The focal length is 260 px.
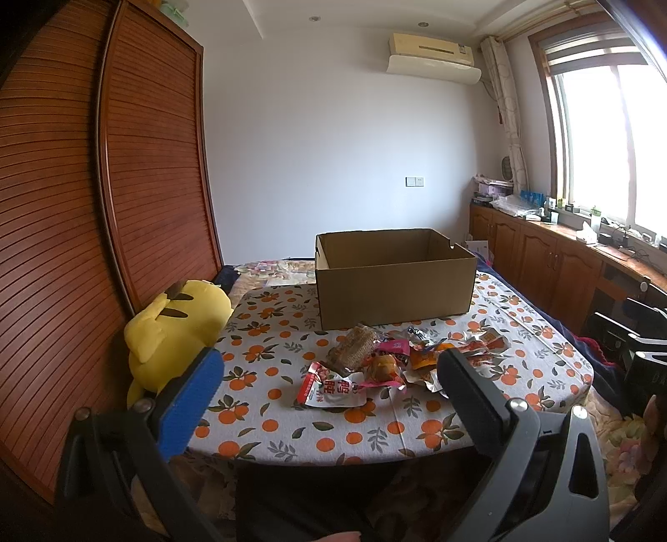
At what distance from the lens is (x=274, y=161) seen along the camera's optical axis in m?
2.040

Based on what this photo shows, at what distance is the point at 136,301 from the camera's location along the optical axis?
632 mm

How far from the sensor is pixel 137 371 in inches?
18.92

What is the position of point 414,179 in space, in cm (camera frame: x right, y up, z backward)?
(74.3, 87.6, -211.9)

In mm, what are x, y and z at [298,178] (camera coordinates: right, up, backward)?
(-294, 859, -2107)

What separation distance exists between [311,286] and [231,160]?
1.928 meters

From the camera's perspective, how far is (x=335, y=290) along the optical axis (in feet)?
1.434

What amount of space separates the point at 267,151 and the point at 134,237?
1.676m

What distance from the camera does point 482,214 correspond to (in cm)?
199.4

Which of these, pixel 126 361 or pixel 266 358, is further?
pixel 126 361

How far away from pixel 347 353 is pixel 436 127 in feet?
7.663

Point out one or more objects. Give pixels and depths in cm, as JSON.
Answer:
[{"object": "table", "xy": [267, 430], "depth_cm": 27.3}, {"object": "yellow plush toy", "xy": [177, 329], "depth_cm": 58.9}, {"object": "snack packets", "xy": [400, 361], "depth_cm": 35.4}, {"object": "white-and-red packet", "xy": [334, 390], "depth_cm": 32.2}, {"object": "open cardboard box", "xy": [394, 288], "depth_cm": 44.1}]

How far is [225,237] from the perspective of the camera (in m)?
2.291

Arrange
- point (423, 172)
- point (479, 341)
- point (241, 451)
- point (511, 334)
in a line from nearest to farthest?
point (241, 451)
point (479, 341)
point (511, 334)
point (423, 172)

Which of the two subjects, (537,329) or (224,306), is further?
(224,306)

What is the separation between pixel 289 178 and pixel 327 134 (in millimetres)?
511

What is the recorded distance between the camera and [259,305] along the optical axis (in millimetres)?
575

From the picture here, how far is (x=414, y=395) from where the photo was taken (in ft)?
1.026
